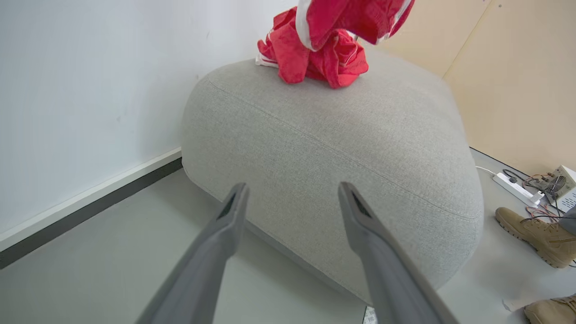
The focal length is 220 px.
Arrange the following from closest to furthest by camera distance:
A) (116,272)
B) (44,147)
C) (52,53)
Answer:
(52,53), (44,147), (116,272)

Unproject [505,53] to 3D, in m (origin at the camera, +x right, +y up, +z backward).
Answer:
(1.159, 0.631, -1.098)

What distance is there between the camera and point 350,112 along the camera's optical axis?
366mm

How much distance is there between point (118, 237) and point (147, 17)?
443mm

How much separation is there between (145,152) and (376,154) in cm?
51.9

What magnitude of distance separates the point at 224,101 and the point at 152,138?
0.272 meters

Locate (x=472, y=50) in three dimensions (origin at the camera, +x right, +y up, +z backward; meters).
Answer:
(1.027, 0.674, -1.166)

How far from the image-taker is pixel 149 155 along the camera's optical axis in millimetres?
543

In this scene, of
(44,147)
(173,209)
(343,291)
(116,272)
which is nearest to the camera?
(44,147)

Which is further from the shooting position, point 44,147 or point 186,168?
point 186,168

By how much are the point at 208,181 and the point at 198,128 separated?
0.113 meters

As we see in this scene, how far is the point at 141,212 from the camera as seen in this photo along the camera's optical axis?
521 millimetres

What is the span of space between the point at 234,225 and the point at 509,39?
66.46 inches

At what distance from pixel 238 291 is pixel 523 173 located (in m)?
1.752

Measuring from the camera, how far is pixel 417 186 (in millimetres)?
303

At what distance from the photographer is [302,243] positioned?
40.0cm

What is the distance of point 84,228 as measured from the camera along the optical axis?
17.90 inches

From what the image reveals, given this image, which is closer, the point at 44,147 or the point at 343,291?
the point at 44,147

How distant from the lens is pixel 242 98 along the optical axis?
366mm

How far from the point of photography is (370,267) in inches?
2.95

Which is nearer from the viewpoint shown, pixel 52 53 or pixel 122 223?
pixel 52 53

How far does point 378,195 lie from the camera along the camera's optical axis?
306mm

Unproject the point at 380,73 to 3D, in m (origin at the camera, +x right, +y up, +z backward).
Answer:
(0.233, 0.248, -0.548)
